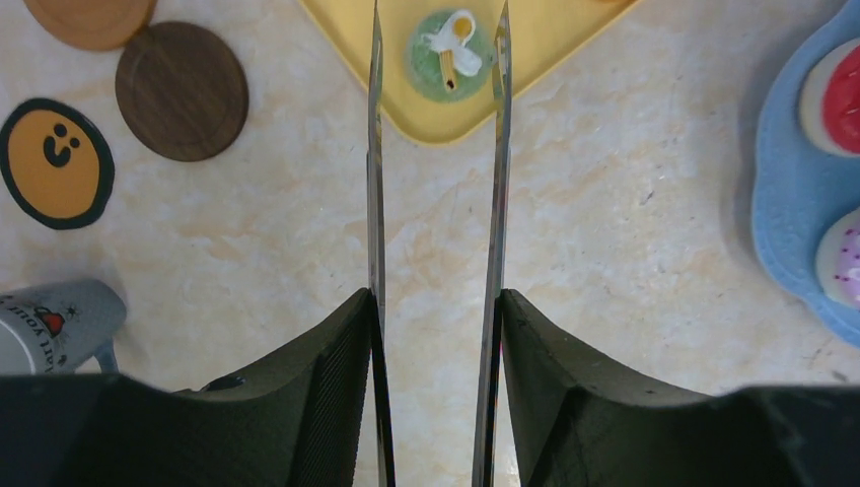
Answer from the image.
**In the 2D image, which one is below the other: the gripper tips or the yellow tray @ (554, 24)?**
The gripper tips.

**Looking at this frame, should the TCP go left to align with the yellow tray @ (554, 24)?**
No

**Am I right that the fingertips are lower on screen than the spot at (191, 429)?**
No.

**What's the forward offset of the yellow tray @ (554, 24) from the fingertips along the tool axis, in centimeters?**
Approx. 20.1 centimeters.

